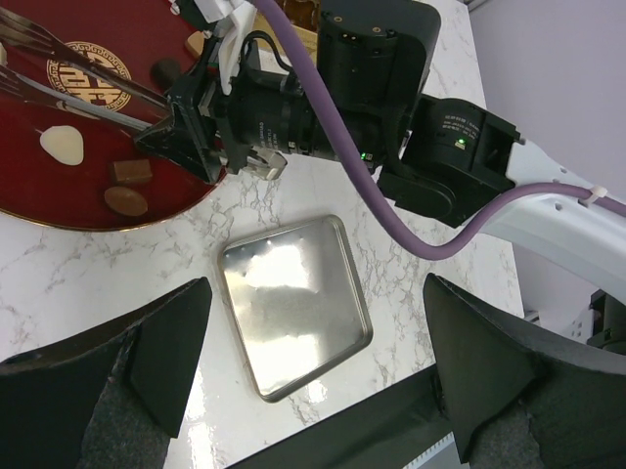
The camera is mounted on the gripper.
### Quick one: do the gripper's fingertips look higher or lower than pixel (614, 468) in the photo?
higher

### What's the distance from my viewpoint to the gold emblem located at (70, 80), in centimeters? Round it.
35 centimeters

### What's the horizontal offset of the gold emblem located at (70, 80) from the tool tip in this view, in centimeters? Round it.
left 23 centimeters

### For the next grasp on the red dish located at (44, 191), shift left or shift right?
left

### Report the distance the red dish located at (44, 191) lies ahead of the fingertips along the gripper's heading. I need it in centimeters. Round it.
16 centimeters

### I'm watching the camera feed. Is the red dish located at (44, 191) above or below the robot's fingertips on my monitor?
above

